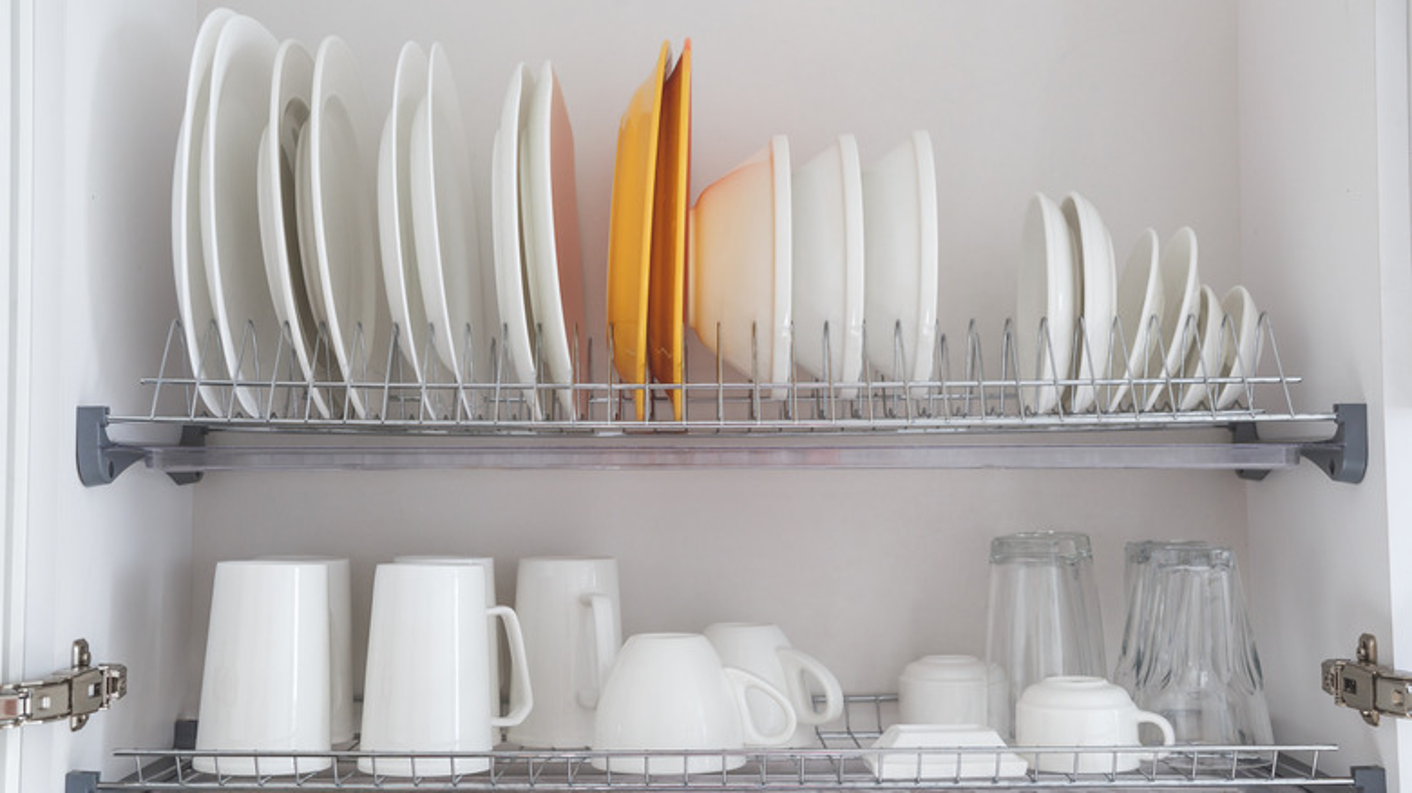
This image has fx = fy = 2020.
The camera sees the glass tumbler @ x=1041, y=616 at a depth of 1.30 meters.
The depth of the white cup @ x=267, y=668 is 1.20 meters.
The estimated depth of the white plate @ x=238, y=209 from the camera is 1.28 meters.
The distance from the camera to the orange plate @ x=670, y=230 is 1.25 meters.
The estimated depth of the spot at pixel x=75, y=533 from the camera is 1.21 meters.
The depth of the spot at pixel x=73, y=372 is 1.20 meters.
The distance between the lens and the spot at pixel x=1382, y=286 is 1.21 meters.
